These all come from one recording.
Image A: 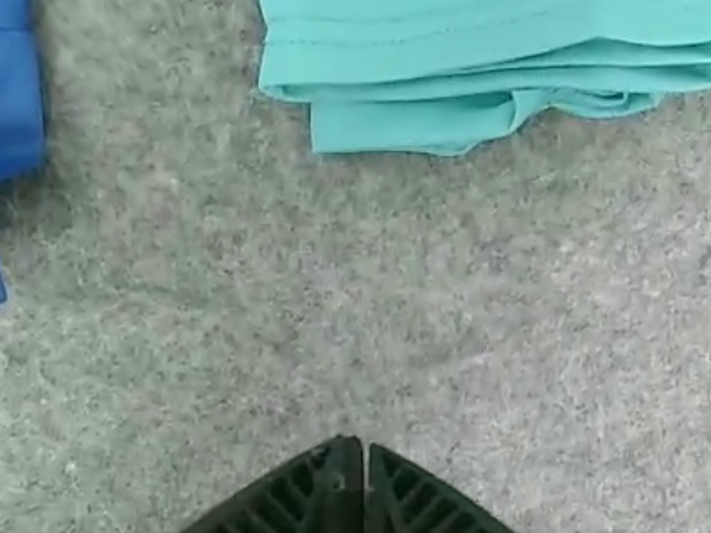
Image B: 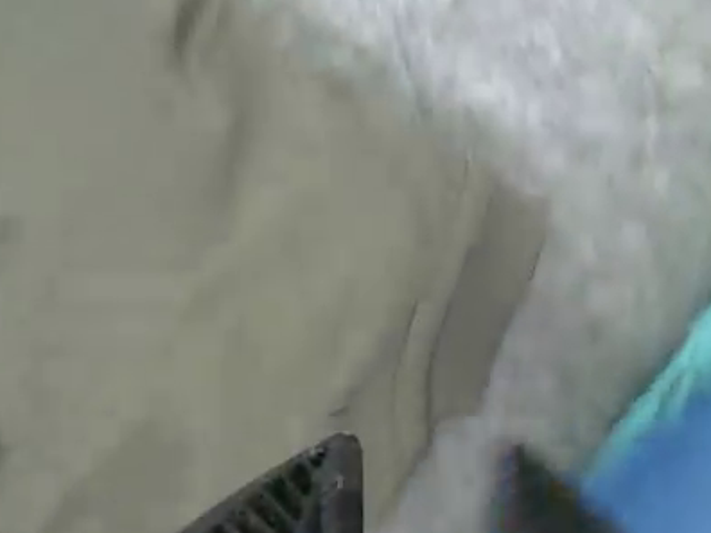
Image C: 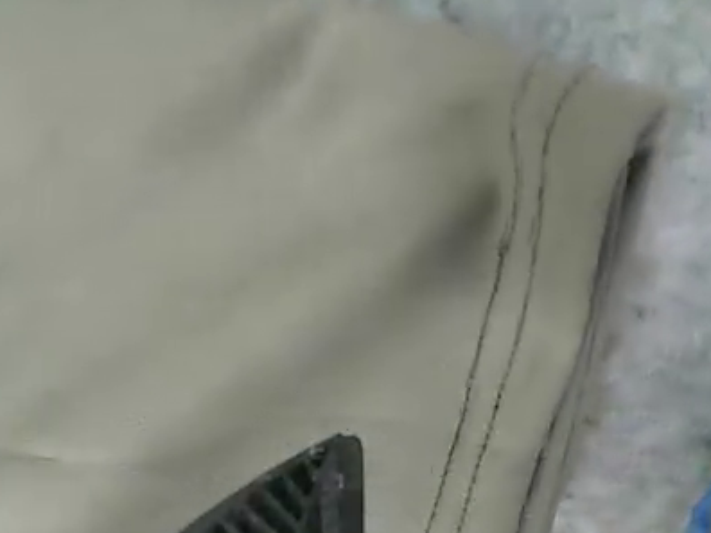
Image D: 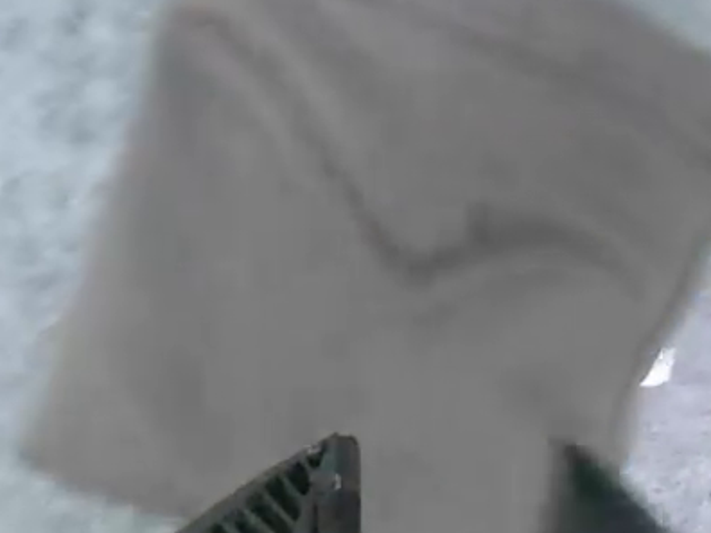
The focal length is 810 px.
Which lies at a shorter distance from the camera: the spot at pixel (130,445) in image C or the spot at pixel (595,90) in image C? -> The spot at pixel (595,90) in image C.
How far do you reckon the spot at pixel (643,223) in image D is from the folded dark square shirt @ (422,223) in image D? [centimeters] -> 7.8 cm.
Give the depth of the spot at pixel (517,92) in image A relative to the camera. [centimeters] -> 22.2 cm.
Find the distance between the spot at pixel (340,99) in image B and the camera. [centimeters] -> 21.4 cm.
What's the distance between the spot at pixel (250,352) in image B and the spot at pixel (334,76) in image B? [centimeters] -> 7.4 cm.
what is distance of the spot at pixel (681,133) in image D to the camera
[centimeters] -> 27.2 cm.
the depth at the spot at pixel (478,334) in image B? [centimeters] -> 22.1 cm.
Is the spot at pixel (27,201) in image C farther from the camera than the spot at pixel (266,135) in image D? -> No.
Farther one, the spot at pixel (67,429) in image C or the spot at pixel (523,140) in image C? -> The spot at pixel (67,429) in image C.
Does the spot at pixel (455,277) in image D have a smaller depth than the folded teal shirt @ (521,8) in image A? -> No.
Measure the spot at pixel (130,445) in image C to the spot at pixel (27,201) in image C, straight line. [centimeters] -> 6.0 cm.
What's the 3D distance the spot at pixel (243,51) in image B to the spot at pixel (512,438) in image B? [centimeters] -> 12.5 cm.
